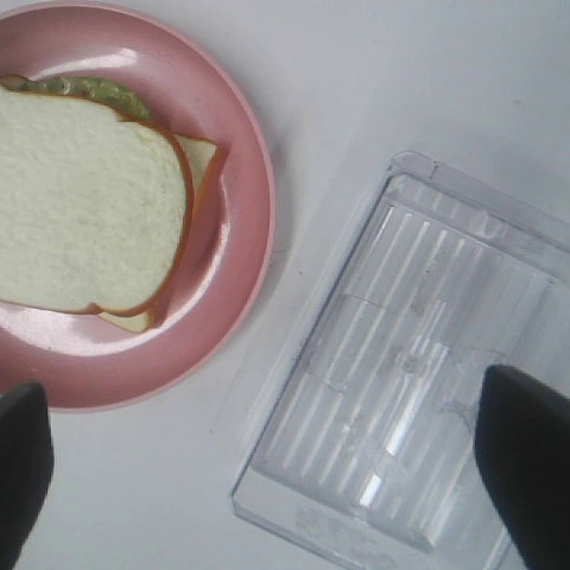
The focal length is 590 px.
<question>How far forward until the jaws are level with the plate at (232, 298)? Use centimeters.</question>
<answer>18.3</answer>
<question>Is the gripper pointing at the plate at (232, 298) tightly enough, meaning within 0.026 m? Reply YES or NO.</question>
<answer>NO.</answer>
